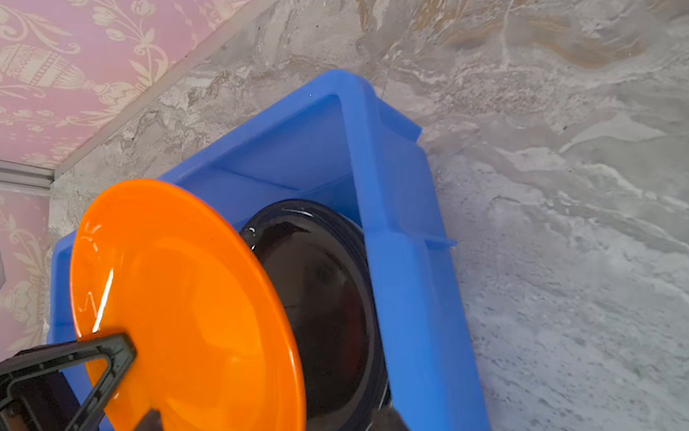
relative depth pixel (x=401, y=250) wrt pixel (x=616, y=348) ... -47 millimeters.
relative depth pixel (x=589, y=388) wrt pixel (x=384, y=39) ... -80 millimeters.
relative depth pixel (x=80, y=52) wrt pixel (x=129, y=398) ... 201 millimeters.
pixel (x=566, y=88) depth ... 240 millimeters.
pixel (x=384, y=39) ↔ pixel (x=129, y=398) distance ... 271 millimeters.
